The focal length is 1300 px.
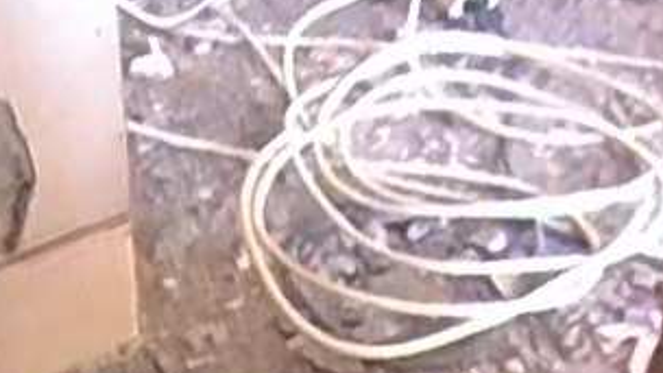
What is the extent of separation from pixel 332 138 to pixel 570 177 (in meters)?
0.238

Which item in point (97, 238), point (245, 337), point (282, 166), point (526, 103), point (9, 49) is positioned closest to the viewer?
point (9, 49)

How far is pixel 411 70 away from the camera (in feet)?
4.728

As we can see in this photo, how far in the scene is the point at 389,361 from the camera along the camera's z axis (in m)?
1.004

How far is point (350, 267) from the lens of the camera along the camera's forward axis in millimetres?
1149

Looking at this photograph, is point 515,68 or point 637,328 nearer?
point 637,328

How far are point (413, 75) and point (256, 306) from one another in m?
0.446

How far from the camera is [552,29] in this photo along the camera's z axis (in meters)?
1.668

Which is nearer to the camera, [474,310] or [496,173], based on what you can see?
[474,310]

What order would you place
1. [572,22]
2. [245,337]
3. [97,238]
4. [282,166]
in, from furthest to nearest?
1. [572,22]
2. [282,166]
3. [245,337]
4. [97,238]

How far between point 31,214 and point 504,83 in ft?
2.389

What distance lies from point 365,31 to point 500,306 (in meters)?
0.653

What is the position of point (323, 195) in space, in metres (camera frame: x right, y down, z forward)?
(-0.007, 0.008, 1.244)

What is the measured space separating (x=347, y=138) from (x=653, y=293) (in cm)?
36.6

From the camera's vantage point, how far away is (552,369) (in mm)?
1009

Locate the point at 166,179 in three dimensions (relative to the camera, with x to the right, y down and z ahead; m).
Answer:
(-0.164, -0.006, 1.282)

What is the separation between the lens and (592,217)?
47.00 inches

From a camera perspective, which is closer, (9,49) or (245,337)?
(9,49)

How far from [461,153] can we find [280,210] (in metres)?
0.214

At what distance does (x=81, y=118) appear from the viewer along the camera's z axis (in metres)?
0.880

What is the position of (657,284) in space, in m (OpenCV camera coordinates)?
(0.271, 0.082, 1.106)

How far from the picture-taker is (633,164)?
1.307m

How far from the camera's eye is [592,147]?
53.03 inches
